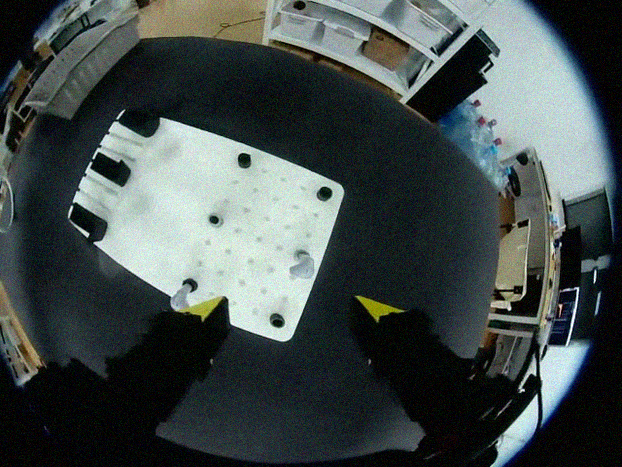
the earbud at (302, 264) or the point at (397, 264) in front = earbud at (302, 264)
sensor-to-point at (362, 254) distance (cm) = 19.7
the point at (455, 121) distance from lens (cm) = 107.6
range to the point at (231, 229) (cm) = 17.3
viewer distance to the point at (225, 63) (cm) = 20.4
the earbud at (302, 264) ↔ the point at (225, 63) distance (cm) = 27.8
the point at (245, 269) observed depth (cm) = 17.0
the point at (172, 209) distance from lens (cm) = 16.3
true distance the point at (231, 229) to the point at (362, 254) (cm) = 12.7
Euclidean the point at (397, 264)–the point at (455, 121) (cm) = 164.3
